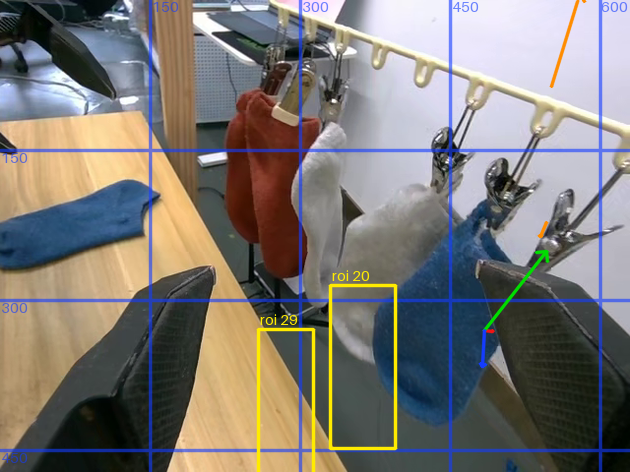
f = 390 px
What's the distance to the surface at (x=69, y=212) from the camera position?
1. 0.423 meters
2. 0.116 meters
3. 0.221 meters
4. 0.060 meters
1
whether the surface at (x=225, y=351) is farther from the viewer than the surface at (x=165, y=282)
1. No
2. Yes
2
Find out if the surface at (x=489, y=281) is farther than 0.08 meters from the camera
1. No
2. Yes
2
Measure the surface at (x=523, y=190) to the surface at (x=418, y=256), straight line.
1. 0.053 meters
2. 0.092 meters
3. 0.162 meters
2
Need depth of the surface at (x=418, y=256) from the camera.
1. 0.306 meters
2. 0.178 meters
1
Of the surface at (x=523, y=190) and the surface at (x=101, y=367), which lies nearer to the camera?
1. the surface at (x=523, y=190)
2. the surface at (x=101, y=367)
2
